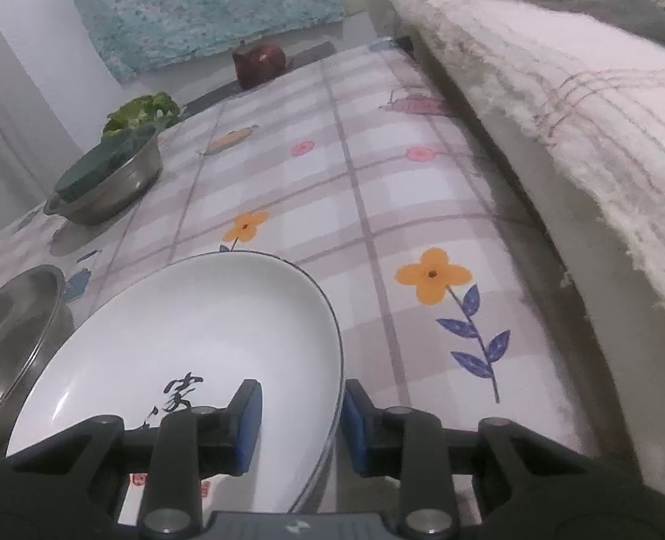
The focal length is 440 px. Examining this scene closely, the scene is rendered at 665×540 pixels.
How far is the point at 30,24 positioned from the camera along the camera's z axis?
143.4cm

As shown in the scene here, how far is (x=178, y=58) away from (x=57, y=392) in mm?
2189

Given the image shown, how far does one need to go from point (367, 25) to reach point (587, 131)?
2.119 metres

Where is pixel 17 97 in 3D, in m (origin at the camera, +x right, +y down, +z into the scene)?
(-1.336, -0.764, 1.463)

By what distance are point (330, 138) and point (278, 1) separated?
1.893 m

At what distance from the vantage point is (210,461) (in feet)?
0.296

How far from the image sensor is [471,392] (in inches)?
6.35

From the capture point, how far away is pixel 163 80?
2060 mm

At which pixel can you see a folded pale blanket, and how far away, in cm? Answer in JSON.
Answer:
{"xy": [608, 119], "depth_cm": 15.6}

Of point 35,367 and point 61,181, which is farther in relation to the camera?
point 61,181

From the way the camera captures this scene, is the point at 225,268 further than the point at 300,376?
Yes

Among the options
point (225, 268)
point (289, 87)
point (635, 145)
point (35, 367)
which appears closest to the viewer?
point (635, 145)

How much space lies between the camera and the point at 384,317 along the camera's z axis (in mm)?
202

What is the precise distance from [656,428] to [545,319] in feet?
0.269

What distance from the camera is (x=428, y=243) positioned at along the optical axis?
9.05 inches

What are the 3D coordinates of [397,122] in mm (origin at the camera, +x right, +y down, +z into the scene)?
(54, -120, 346)

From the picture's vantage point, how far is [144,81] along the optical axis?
6.747 feet

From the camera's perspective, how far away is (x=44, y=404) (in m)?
0.178
